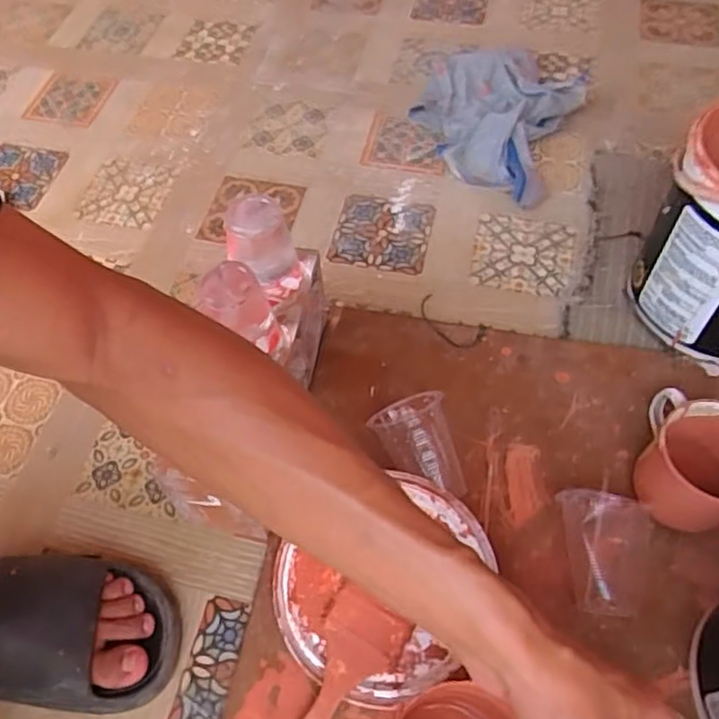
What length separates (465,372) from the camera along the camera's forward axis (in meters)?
0.659

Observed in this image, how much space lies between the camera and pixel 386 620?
0.504m

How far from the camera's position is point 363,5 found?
103.6 cm

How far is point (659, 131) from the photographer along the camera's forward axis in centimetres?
86.7

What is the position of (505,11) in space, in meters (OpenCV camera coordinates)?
(0.233, -0.561, 1.078)

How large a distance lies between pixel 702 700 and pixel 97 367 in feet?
1.618

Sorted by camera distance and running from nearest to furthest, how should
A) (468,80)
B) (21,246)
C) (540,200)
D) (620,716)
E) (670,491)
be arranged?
1. (21,246)
2. (620,716)
3. (670,491)
4. (540,200)
5. (468,80)

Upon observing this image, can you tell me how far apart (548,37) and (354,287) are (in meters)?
0.545

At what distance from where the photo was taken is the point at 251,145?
85.8 cm

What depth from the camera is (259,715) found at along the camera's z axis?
503 mm

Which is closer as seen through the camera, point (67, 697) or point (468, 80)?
point (67, 697)

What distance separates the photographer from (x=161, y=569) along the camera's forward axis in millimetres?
566

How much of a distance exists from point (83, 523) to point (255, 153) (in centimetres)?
51.6

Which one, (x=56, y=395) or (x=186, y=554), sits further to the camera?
(x=56, y=395)

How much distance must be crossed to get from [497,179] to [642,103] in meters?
0.257

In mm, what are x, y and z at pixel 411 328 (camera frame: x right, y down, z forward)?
(54, -33, 695)

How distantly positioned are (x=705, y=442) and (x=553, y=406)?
0.426 ft

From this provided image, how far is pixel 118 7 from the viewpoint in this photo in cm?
105.8

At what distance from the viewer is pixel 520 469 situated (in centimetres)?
60.9

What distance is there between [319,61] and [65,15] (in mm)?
424

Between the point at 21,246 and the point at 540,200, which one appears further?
the point at 540,200

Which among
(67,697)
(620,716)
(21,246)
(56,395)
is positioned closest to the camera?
(21,246)

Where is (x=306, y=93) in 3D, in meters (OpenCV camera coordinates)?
(-0.076, -0.375, 0.925)
